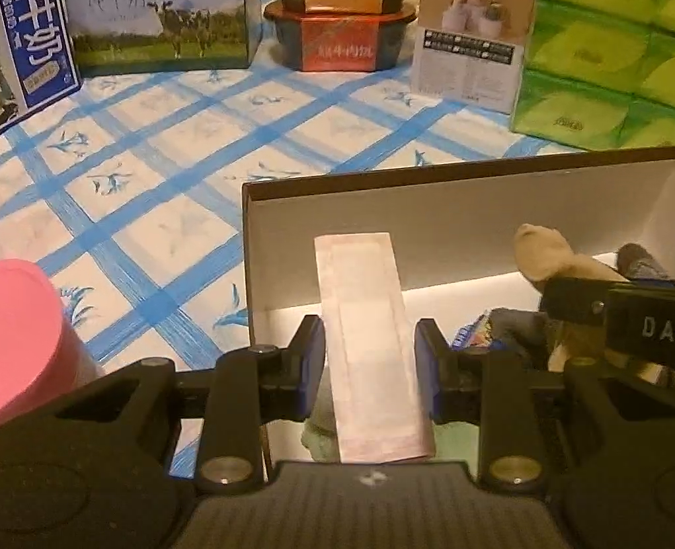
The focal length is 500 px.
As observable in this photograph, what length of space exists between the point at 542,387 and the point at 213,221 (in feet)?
1.230

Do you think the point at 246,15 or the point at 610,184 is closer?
the point at 610,184

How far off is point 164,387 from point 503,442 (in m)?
0.060

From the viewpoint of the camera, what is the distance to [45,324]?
18.8 centimetres

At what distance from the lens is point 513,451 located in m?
0.065

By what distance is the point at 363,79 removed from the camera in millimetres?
610

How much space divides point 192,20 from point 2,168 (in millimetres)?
317

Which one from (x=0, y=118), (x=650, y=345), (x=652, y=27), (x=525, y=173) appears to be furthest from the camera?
(x=0, y=118)

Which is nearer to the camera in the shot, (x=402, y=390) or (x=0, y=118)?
(x=402, y=390)

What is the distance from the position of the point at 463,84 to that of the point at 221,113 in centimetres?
29.8

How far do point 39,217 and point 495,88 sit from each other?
1.756 feet

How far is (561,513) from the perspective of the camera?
0.052 metres

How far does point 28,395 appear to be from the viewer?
17.0 centimetres

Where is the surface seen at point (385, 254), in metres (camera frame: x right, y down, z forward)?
(0.017, -0.007, 0.177)

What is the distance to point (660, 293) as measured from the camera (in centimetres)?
11.7

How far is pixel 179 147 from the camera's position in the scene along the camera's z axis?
505 mm

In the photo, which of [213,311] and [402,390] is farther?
[213,311]

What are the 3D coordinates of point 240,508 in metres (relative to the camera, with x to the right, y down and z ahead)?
(-0.012, 0.030, 0.056)

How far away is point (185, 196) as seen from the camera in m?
0.451

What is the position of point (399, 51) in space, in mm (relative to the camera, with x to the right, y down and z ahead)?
(82, -301, 620)

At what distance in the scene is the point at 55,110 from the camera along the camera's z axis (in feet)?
1.860

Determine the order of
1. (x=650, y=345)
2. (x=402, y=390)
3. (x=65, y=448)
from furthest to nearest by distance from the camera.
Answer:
(x=402, y=390) > (x=650, y=345) > (x=65, y=448)

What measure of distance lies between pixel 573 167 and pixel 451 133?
233 millimetres
